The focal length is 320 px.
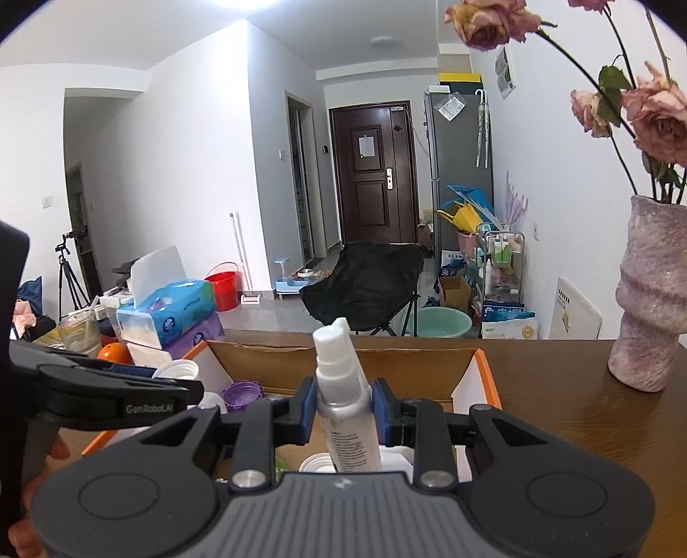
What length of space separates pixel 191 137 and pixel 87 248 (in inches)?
97.99

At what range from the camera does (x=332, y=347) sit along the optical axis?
0.124 meters

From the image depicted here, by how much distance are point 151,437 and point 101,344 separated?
1.978ft

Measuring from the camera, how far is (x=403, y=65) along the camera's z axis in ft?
10.877

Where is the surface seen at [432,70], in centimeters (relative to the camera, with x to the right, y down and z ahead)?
(119.7, -327.0, 333.5)

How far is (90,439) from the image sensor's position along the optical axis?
29.4 cm

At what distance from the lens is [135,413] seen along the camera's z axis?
0.124 m

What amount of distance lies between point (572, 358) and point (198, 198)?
10.177 ft

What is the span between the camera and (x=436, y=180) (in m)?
2.616

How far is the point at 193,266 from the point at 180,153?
118.0cm

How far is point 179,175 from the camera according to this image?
263.7 centimetres

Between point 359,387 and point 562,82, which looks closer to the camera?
point 359,387

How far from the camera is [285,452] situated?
0.967 feet

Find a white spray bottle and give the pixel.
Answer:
(344,386)

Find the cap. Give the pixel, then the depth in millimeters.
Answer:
(177, 370), 234 millimeters

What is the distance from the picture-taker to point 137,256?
318.4 centimetres

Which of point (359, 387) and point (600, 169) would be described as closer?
point (359, 387)

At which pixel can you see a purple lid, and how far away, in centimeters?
(241, 393), 35.1 centimeters

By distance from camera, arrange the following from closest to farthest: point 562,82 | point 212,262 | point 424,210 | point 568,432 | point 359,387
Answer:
point 359,387 < point 568,432 < point 562,82 < point 212,262 < point 424,210

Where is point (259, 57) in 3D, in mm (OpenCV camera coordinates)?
(-809, -2384, 2229)
